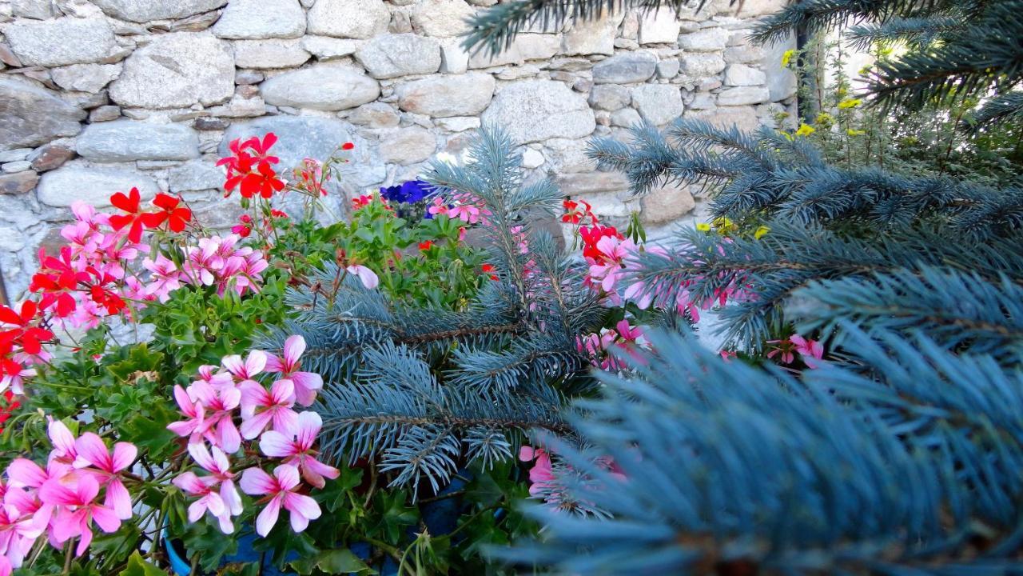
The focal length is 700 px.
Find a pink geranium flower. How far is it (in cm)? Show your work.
Position in the image: (210, 486)
Edges: (197, 443), (226, 533)
Span in the image = sqrt((226 - 197)**2 + (533 - 443)**2) = 95 px
Physical span ~ 4.5 cm
Depth = focal length * physical span / span in the image = 700 * 4.5 / 95 = 33.2 cm
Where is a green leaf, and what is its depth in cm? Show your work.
Position in the image: (332, 562)
Edges: (288, 564), (376, 571)
Span in the image = sqrt((376 - 288)**2 + (571 - 564)**2) = 88 px
Physical span ~ 4.4 cm
Depth = focal length * physical span / span in the image = 700 * 4.4 / 88 = 35.0 cm
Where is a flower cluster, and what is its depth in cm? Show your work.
Position in the image: (252, 420)
Edges: (256, 350), (256, 529)
Span in the image = 529 - 350 = 179 px
Physical span ~ 8.6 cm
Depth = focal length * physical span / span in the image = 700 * 8.6 / 179 = 33.6 cm
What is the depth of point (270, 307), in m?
0.514
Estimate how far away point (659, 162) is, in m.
0.476
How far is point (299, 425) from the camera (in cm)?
32.4
